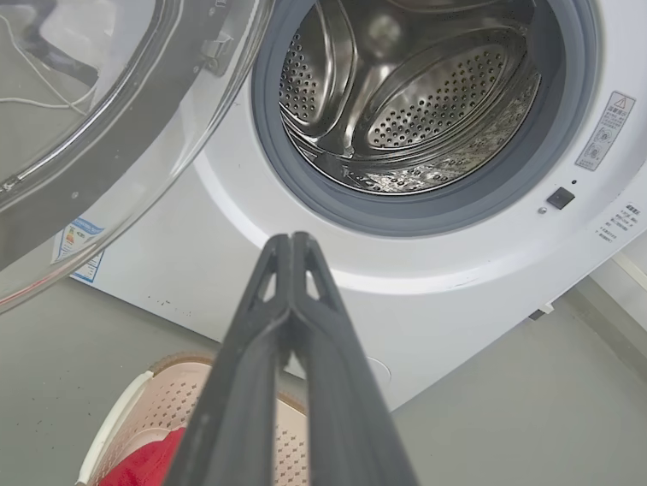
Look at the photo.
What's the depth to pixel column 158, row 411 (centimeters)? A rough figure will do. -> about 50 cm
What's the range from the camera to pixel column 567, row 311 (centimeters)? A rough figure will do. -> about 159 cm
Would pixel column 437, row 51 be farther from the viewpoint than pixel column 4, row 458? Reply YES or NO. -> YES
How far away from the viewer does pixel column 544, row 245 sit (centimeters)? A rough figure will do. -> about 52 cm
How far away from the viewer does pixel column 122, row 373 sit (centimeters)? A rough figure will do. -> about 57 cm
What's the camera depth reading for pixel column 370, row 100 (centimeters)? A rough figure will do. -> about 81 cm
